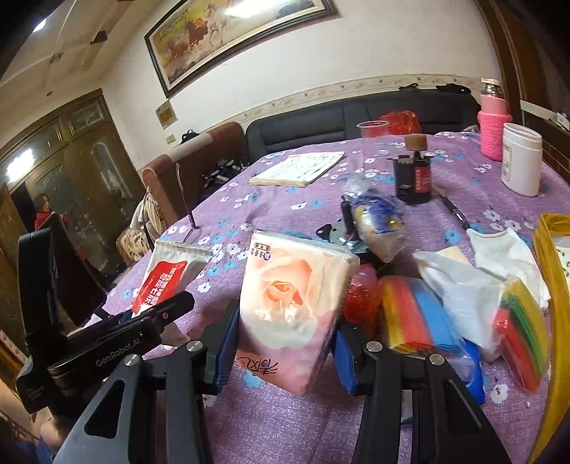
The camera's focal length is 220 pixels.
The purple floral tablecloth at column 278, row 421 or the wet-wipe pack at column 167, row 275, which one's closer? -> the purple floral tablecloth
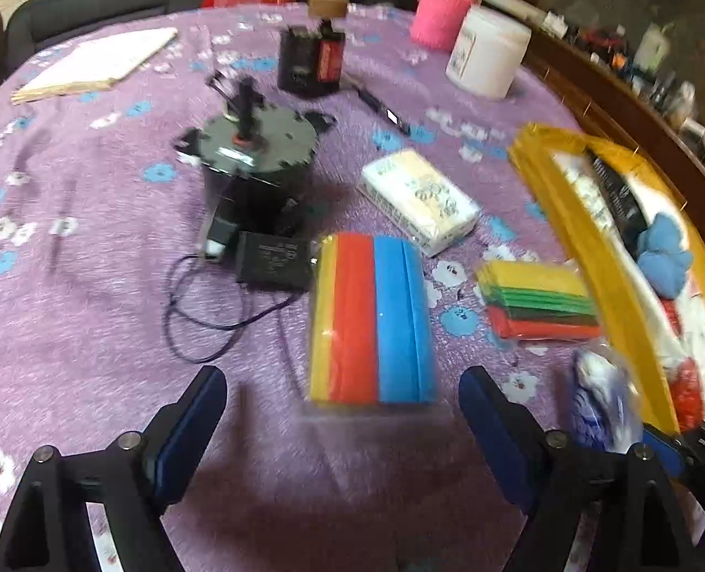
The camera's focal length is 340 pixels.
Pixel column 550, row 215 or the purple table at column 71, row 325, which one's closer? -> the purple table at column 71, row 325
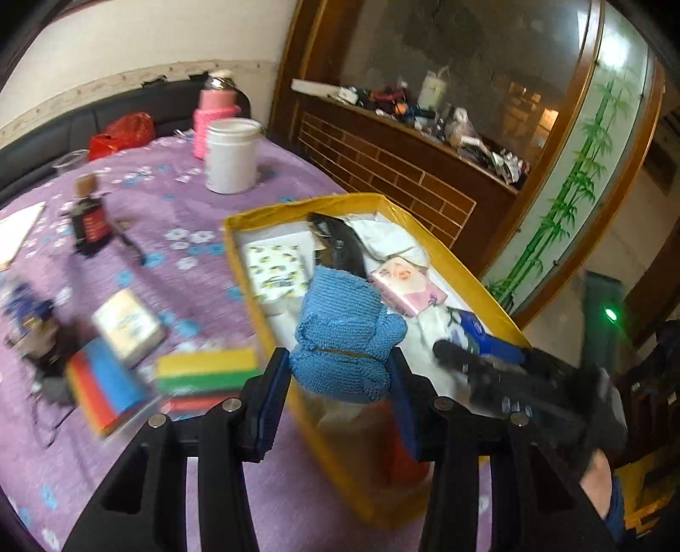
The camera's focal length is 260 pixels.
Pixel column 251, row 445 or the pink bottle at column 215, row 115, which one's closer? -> pixel column 251, row 445
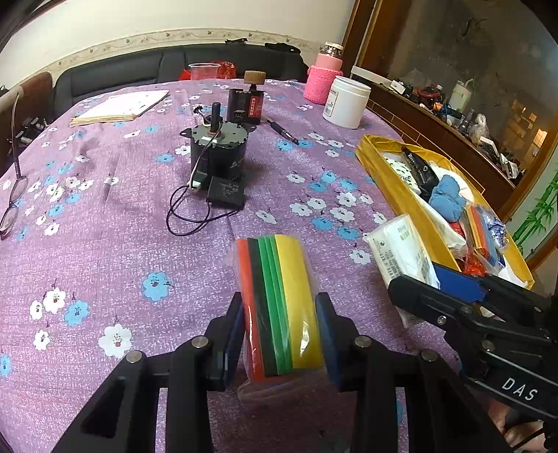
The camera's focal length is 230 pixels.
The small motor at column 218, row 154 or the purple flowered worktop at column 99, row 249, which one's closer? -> the purple flowered worktop
